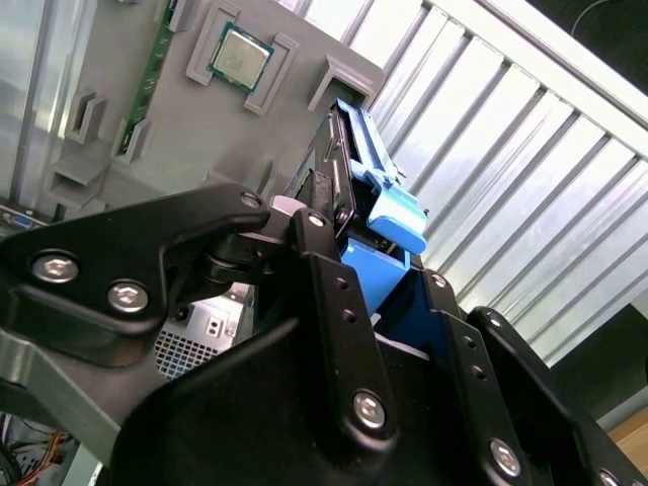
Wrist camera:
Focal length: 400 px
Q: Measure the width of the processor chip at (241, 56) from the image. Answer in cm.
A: 3.6 centimetres
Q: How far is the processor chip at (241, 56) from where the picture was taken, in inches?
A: 11.4 inches
